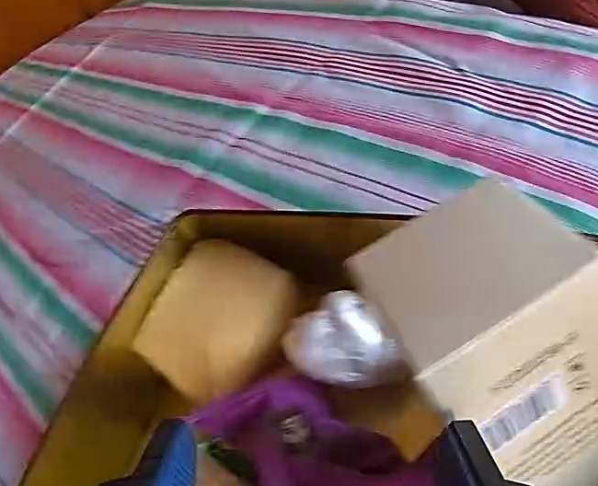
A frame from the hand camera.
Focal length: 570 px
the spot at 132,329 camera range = 239 mm
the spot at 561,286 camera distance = 115 mm
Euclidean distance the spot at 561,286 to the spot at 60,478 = 201 mm
